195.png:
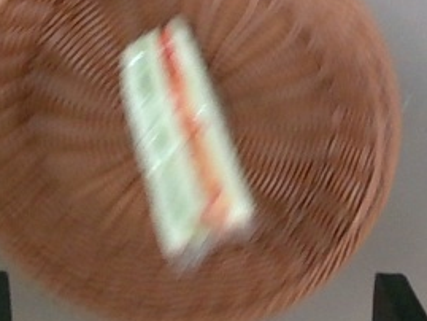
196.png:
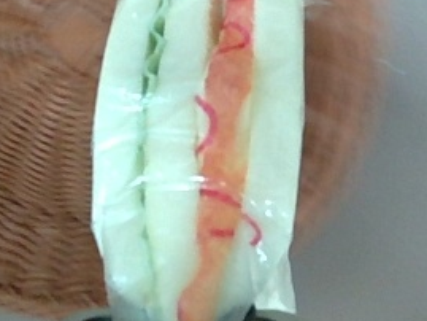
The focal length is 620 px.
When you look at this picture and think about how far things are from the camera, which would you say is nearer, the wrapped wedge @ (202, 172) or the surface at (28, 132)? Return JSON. {"estimate": "wrapped wedge @ (202, 172)"}
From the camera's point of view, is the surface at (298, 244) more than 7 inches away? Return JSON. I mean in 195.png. {"estimate": true}
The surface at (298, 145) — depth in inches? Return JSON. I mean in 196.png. {"estimate_in": 5.3}
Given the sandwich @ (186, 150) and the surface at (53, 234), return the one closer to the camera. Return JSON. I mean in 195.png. {"estimate": "sandwich @ (186, 150)"}
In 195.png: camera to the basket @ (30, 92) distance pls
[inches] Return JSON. {"estimate_in": 17.3}
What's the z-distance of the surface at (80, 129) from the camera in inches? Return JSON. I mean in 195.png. {"estimate_in": 17.6}
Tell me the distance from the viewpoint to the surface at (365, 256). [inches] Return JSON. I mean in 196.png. {"estimate_in": 14.1}
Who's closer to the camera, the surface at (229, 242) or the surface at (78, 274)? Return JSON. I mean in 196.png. {"estimate": "surface at (229, 242)"}
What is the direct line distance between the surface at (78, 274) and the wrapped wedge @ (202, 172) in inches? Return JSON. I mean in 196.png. {"estimate_in": 9.1}
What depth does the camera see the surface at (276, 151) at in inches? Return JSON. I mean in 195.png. {"estimate_in": 17.4}
